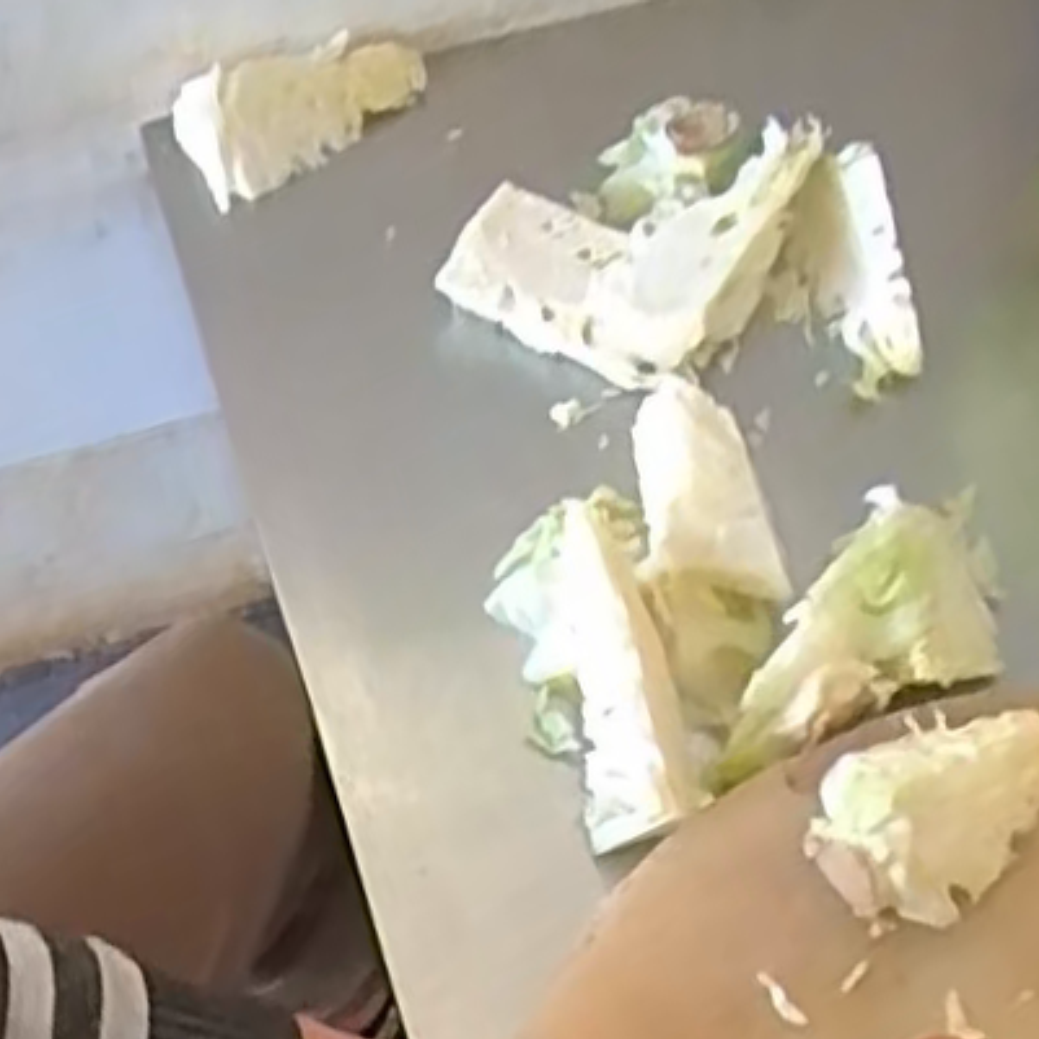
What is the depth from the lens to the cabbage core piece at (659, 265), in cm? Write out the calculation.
Edge pixels: (436, 276), (801, 188)
Real span across the view ≈ 14.9 cm
Apparent span = √((801 - 436)² + (276 - 188)²) = 375 px
Focal length ≈ 1550 px
Distance from the camera = focal length · real span / apparent span = 1550 · 14.9 / 375 = 61.6 cm
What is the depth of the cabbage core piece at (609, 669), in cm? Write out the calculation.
Edge pixels: (546, 512), (634, 845)
Real span across the view ≈ 11.9 cm
Apparent span = √((634 - 546)² + (845 - 512)²) = 344 px
Distance from the camera = focal length · real span / apparent span = 1550 · 11.9 / 344 = 53.6 cm
